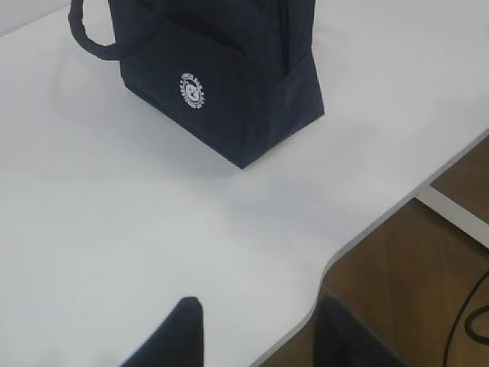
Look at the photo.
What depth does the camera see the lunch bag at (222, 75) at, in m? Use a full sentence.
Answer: As far as I can tell, the lunch bag at (222, 75) is 0.398m from the camera.
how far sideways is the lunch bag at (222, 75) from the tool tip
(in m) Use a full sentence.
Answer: The lateral move that lines the hand up with the lunch bag at (222, 75) is 0.028m left.
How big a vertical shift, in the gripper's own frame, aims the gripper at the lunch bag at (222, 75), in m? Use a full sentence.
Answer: Seen from the wrist camera, the lunch bag at (222, 75) sits off the gripper axis vertically, at 0.040m up.
